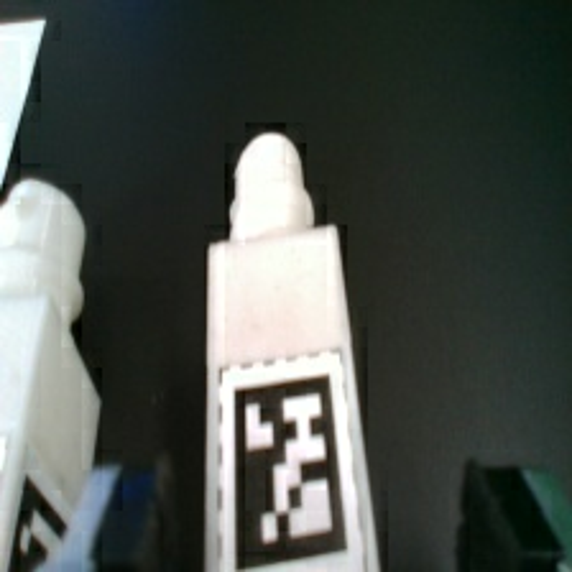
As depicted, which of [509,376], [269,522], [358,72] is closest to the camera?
[269,522]

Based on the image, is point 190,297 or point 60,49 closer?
point 190,297

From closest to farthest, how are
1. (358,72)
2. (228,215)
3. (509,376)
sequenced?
(509,376), (228,215), (358,72)

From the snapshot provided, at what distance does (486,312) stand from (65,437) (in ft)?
0.386

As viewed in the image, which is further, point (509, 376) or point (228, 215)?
point (228, 215)

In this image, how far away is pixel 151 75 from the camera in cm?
16.4

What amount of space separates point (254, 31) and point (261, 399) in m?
0.120

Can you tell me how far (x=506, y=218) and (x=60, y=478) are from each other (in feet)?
0.456

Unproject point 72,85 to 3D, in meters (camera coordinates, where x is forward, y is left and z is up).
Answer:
(0.162, 0.087, 0.044)

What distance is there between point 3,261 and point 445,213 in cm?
13.0

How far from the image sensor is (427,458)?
0.109 meters

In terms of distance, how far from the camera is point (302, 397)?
81mm

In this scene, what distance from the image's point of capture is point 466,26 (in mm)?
175

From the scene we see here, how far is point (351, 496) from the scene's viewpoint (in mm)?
74

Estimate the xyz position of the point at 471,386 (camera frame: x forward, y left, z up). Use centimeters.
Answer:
(11.6, -5.2, -1.7)

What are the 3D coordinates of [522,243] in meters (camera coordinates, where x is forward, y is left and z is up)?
(0.134, -0.077, 0.007)

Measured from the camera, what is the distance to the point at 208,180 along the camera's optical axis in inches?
5.68

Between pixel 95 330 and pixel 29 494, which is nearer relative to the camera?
pixel 29 494

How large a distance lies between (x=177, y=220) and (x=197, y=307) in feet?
0.074

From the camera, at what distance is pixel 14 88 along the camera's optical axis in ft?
0.529

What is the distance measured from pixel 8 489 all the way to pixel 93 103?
10.6cm

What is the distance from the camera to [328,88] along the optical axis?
0.161 metres

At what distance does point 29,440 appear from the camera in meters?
0.080
